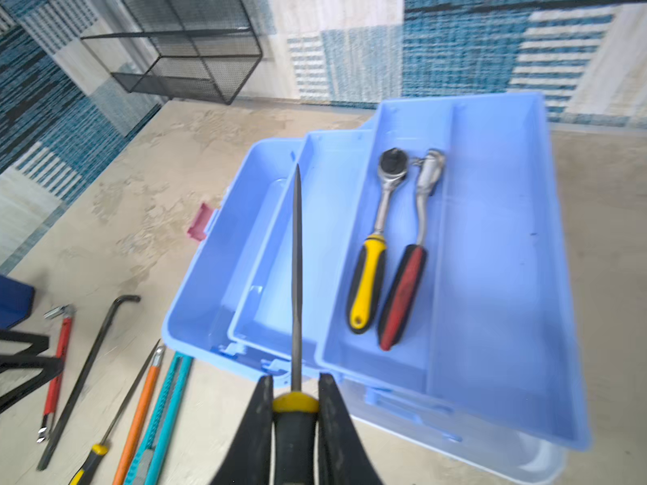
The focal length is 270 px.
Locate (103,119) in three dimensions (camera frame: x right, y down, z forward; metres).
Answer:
(-0.541, -0.283, 0.615)

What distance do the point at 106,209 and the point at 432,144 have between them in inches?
23.22

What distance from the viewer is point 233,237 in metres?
0.351

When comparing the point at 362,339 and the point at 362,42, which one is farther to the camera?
the point at 362,42

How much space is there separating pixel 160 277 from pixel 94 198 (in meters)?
0.316

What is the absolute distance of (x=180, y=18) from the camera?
20.03 inches

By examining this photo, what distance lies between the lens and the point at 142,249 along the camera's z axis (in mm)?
428

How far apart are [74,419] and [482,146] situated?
525 millimetres

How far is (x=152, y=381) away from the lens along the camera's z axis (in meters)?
0.306

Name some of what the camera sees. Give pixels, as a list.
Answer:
- needle file (297, 273)

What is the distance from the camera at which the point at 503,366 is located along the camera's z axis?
0.533ft

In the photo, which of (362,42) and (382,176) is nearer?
(382,176)

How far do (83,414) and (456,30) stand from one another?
0.652 metres

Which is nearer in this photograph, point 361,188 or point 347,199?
point 361,188

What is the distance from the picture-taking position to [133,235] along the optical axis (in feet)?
1.472

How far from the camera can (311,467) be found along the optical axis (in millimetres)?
86

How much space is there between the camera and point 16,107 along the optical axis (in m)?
0.480

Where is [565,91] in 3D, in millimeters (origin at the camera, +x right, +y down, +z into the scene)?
(298, -176, 371)
